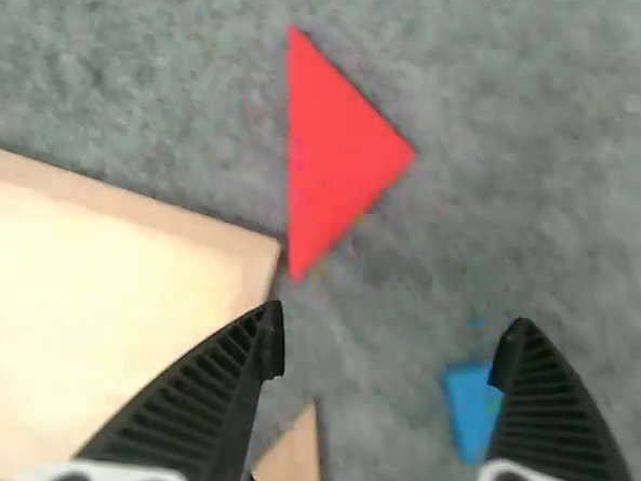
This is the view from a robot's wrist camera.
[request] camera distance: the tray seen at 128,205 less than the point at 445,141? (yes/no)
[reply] Yes
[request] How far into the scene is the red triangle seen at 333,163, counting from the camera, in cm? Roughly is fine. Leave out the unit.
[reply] 19
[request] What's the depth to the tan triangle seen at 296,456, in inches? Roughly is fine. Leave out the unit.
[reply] 7
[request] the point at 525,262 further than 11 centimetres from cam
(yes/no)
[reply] Yes
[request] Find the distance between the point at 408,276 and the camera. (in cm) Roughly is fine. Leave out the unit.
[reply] 20
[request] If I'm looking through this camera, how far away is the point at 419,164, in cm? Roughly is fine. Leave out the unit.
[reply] 20
